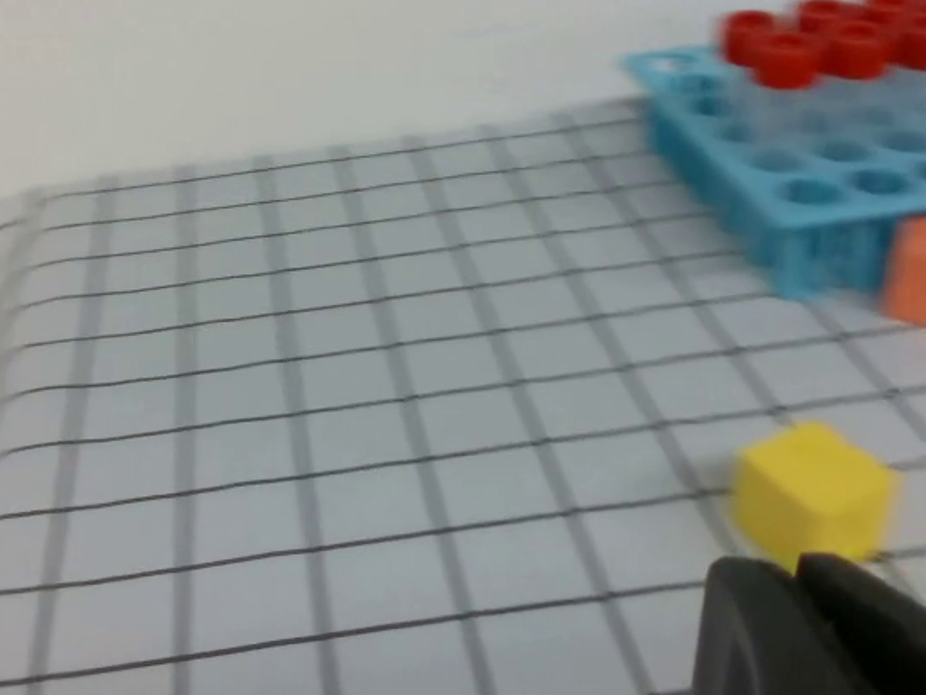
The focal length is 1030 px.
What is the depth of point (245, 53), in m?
0.611
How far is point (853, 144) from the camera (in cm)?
48.0
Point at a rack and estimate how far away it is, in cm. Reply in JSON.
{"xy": [789, 189], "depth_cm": 47.3}
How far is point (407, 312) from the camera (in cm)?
49.5
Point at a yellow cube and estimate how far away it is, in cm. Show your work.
Location: (811, 490)
Opposite edges: (738, 456), (882, 545)
Size in pixels = √((882 − 738)² + (545 − 456)²) = 169 px
True size ≈ 5.8 cm
Distance = focal length × true size / size in pixels = 1030 × 5.8 / 169 = 35.3 cm
